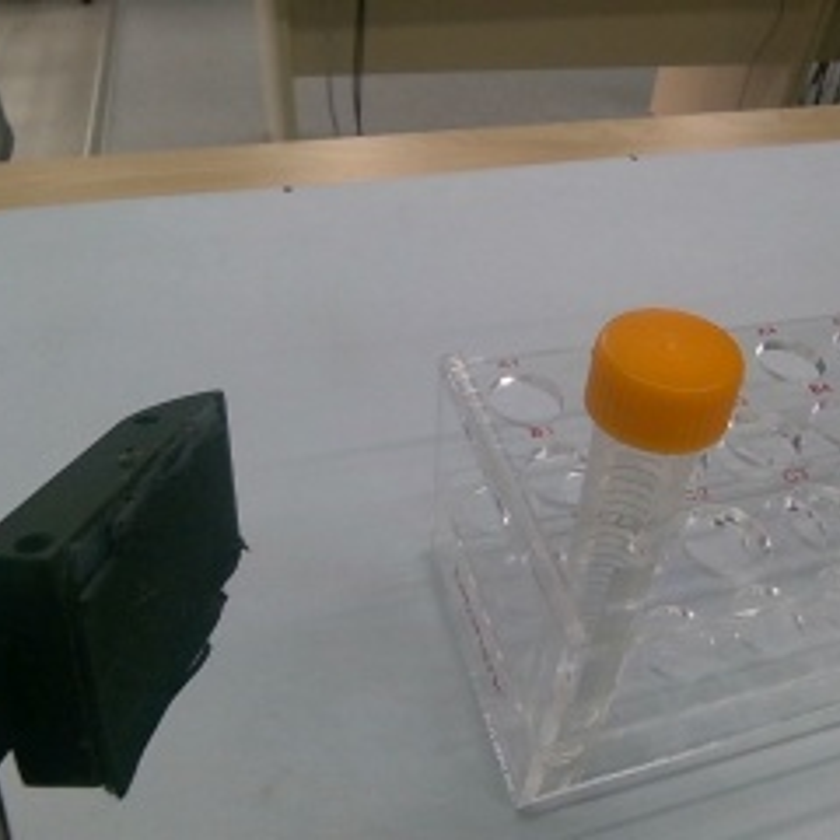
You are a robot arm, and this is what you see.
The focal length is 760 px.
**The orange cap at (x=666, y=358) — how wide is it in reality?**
2.0 centimeters

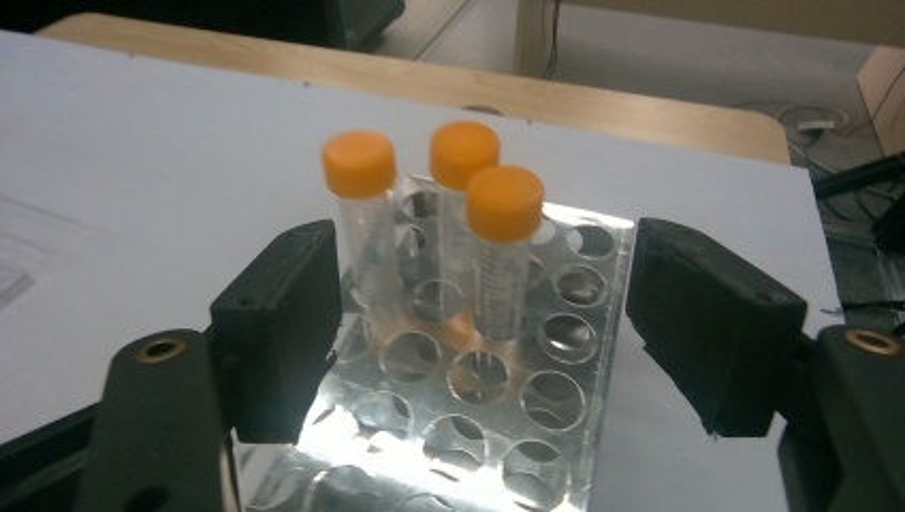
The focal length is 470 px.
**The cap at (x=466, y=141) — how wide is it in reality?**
1.9 centimeters

